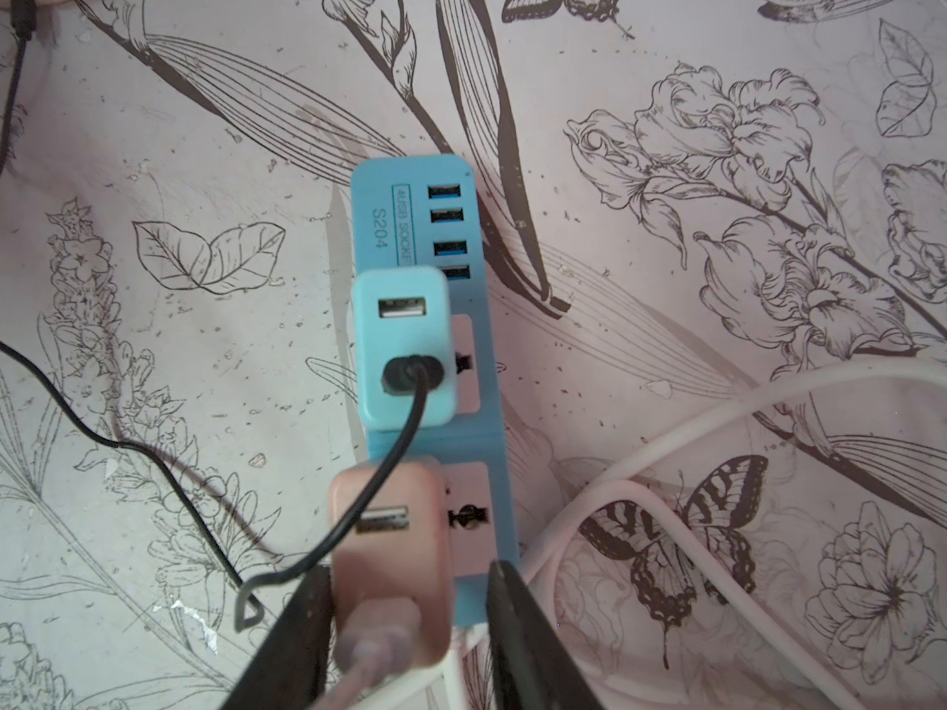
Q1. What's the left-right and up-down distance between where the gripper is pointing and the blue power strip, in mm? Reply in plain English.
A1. Adjust 0mm right and 60mm up.

